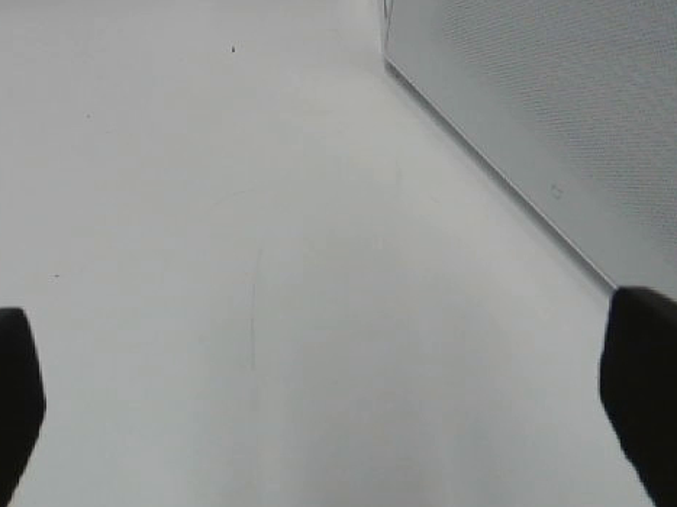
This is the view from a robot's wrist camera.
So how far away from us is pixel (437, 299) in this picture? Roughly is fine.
424 millimetres or so.
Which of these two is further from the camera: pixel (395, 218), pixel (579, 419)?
Pixel (395, 218) is the more distant one.
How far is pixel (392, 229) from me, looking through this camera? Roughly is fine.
452 millimetres from the camera.
